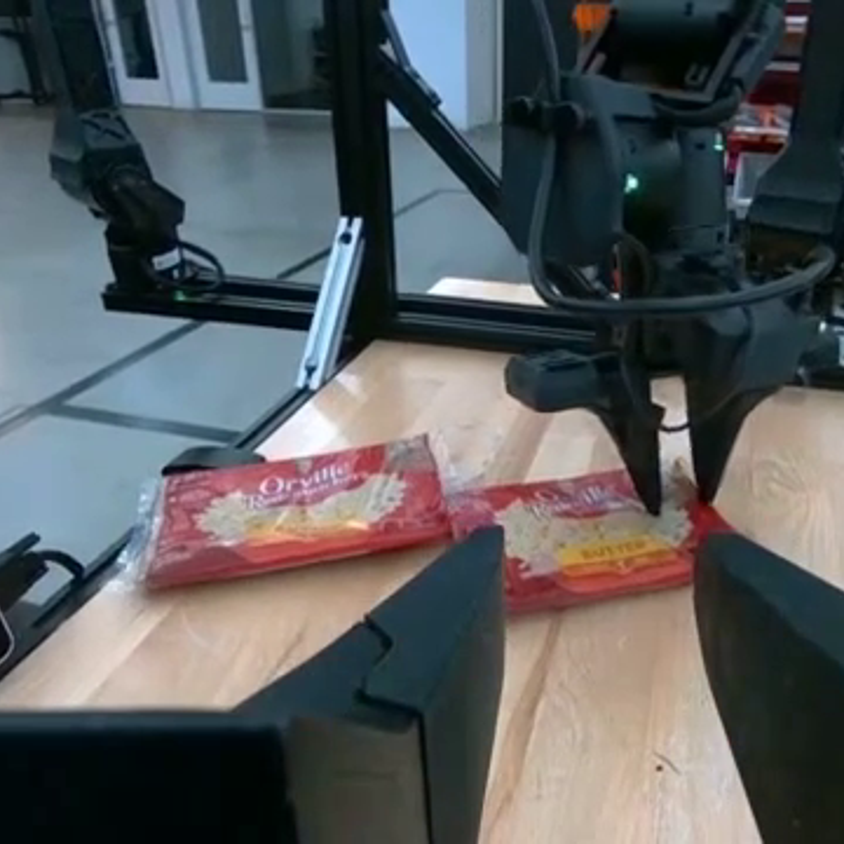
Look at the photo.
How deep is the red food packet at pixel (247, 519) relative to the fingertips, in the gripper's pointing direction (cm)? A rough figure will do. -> In the gripper's forward direction, the gap from the tips to the red food packet at pixel (247, 519) measures 27 centimetres.
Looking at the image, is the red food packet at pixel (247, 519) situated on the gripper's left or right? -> To grasp the red food packet at pixel (247, 519), the jaws have to slide left.
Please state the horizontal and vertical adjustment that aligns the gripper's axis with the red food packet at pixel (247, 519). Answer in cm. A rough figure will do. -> To center the red food packet at pixel (247, 519) on the tool axis, the gripper moves 16 centimetres left and 13 centimetres down.
